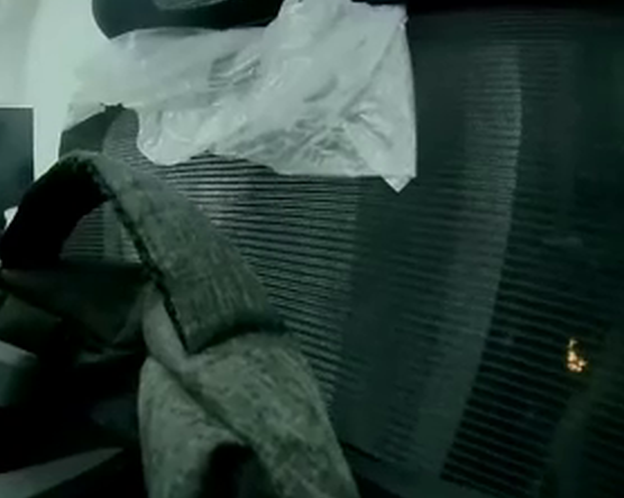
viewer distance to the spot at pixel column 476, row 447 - 0.123 m.
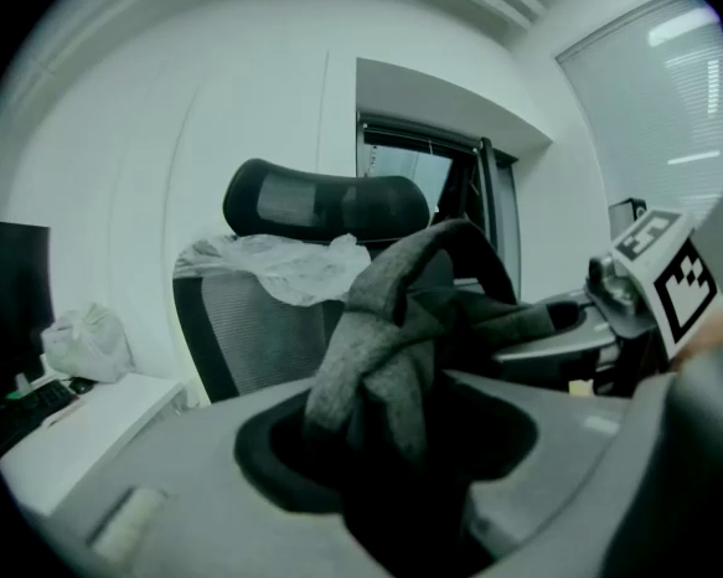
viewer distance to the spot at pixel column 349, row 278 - 0.300 m.
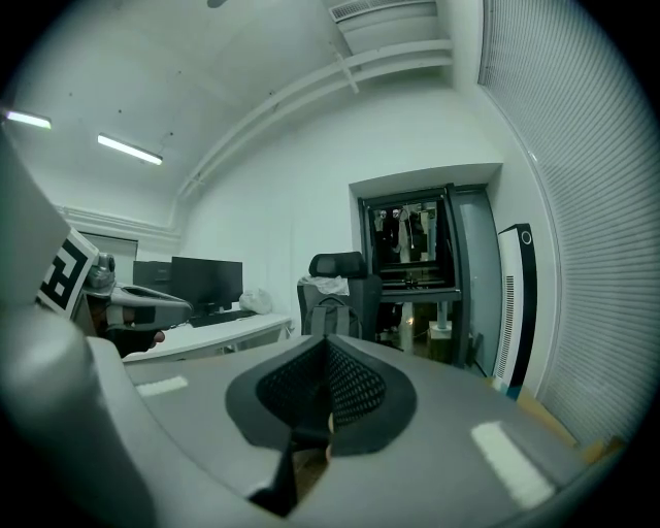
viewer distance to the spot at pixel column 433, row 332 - 1.459 m.
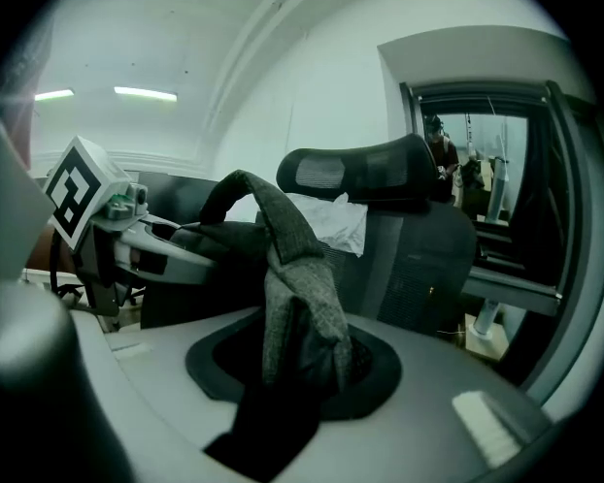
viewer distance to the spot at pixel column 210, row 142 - 2.563 m.
